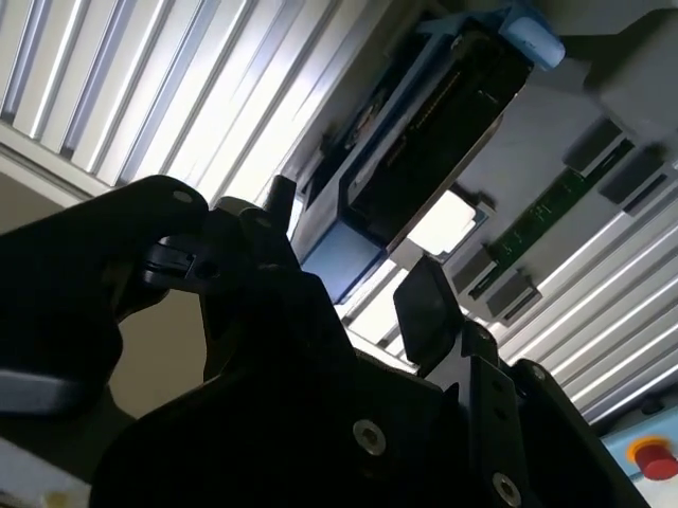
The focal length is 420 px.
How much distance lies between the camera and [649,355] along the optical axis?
357mm

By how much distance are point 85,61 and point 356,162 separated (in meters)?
0.212

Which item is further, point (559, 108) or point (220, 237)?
point (559, 108)

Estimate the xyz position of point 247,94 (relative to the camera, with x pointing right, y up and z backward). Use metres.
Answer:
(-0.058, 0.101, -0.264)

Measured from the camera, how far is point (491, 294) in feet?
1.029

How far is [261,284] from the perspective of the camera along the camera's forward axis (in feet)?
0.300

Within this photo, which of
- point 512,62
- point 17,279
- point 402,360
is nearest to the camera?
point 17,279

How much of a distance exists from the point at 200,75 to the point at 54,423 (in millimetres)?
247

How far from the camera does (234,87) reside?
26.2 cm

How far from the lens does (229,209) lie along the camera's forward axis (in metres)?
0.115

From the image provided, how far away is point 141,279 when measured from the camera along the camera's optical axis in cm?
9.0

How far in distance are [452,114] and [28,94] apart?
0.286m

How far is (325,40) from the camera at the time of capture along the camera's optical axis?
0.248 m

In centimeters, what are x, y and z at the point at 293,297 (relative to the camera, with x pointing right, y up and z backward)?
(-0.9, -0.9, -8.8)

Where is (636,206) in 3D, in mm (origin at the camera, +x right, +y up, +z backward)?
(187, 29, -261)

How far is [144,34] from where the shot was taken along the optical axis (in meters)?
0.250

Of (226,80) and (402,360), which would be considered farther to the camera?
(402,360)

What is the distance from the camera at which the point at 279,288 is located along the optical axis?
89 millimetres

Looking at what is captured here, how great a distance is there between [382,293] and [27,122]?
0.277 metres

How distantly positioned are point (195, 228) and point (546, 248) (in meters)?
0.273

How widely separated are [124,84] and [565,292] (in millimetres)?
350

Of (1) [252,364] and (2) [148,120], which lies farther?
(2) [148,120]

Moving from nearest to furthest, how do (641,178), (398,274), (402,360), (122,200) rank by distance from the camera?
(122,200), (641,178), (398,274), (402,360)
